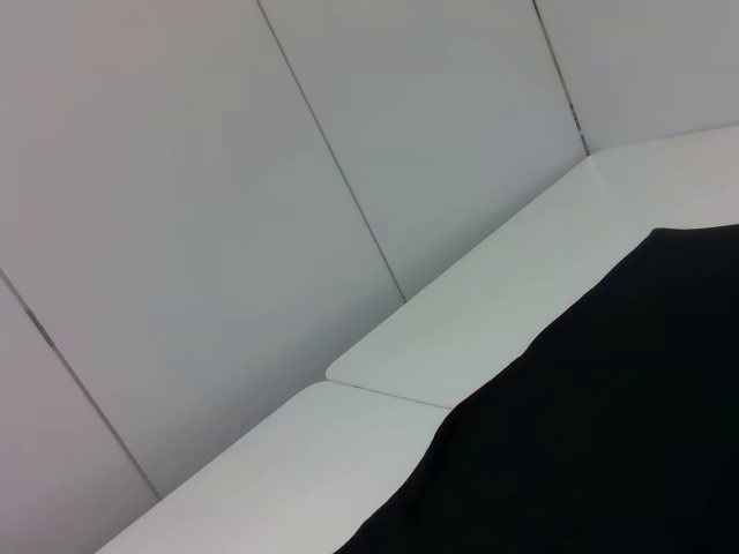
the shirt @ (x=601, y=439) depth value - 49 cm.
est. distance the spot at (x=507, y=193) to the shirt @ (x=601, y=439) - 59 cm.
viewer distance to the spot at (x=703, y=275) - 63 cm.
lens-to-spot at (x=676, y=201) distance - 80 cm.
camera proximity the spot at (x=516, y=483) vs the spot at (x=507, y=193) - The spot at (x=516, y=483).
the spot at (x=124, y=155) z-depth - 75 cm.
